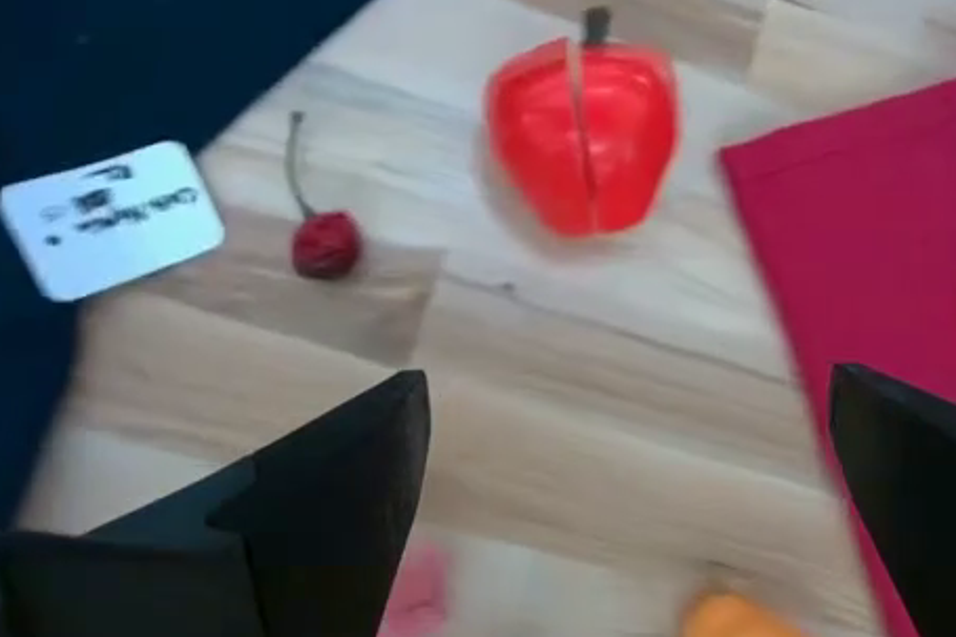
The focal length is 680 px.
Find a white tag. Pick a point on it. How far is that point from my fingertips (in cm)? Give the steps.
Where the fingertips would meet: at (627, 397), depth: about 11.0 cm
White tag: at (110, 219), depth: about 20.1 cm
Forward = object depth - fingertip depth = 20.1 - 11.0 = 9.1 cm
Right of the fingertips: about -14.5 cm
Down from the fingertips: about -3.6 cm
Distance = sqrt(forward^2 + right^2 + down^2) = sqrt(9.1^2 + (-14.5)^2 + (-3.6)^2) = 17.5 cm
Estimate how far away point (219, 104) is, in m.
0.21
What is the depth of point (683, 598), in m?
0.23
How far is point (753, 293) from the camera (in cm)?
24.1
